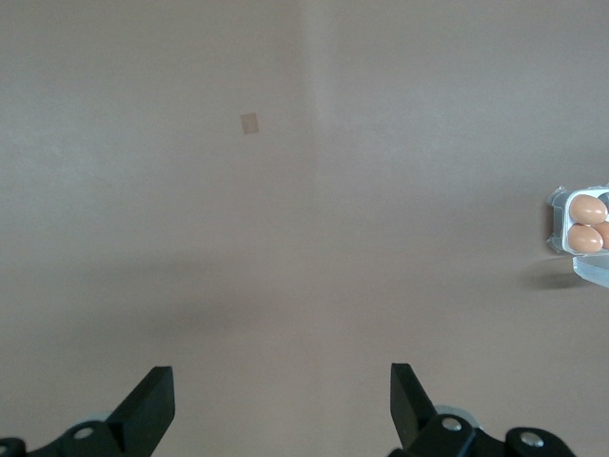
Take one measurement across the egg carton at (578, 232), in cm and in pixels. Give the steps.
Physical size ≈ 13.0 cm
Endpoints: (578, 189), (578, 274)
Apparent size = 274 - 189 = 85 px
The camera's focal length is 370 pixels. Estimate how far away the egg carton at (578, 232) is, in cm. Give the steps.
Distance = focal length * physical size / apparent size = 370 * 13.0 / 85 = 56.6 cm
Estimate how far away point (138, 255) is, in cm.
57.4
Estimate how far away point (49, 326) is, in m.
0.583
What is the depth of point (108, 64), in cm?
53.5
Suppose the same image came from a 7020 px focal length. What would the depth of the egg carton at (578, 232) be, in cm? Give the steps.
Distance = focal length * physical size / apparent size = 7020 * 13.0 / 85 = 1073.6 cm
